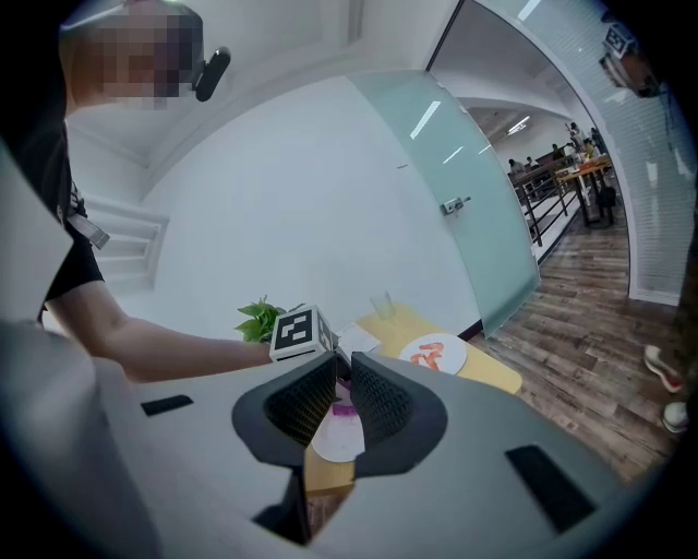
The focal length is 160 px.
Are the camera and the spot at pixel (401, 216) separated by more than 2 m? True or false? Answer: False
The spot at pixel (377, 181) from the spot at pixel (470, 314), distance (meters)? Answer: 1.176 m
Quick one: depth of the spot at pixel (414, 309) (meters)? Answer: 1.041 m
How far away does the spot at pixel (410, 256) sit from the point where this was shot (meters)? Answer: 1.024 m
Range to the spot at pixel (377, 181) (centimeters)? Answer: 99.5 cm
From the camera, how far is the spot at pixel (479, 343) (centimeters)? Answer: 106.6 cm
